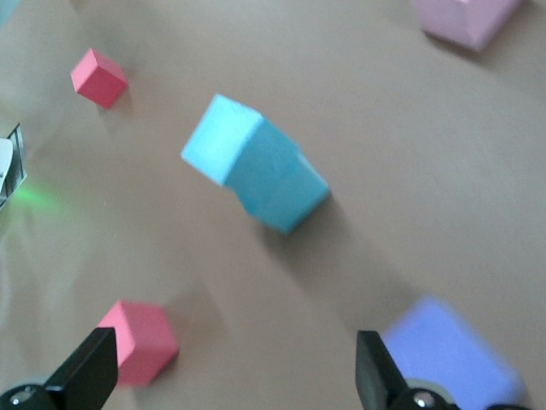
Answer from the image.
<question>Quick one: depth of the point at (x=149, y=82)?
1. 63.2 cm
2. 156.6 cm
3. 99.5 cm</question>
<answer>1</answer>
<question>From this vantage point, how far off is the point at (x=35, y=267)?
1. 45.0 cm
2. 65.2 cm</question>
<answer>2</answer>
<question>Say the depth of the point at (x=32, y=353).
1. 36.4 cm
2. 22.8 cm
3. 58.1 cm</question>
<answer>3</answer>
<question>What depth does the camera see the point at (x=137, y=350) at?
1. 363.0 cm
2. 80.8 cm
3. 38.1 cm
4. 171.3 cm</question>
<answer>3</answer>
<question>Is the point at (x=386, y=395) less than 6.1 cm away from where the picture was taken?
1. Yes
2. No</question>
<answer>2</answer>
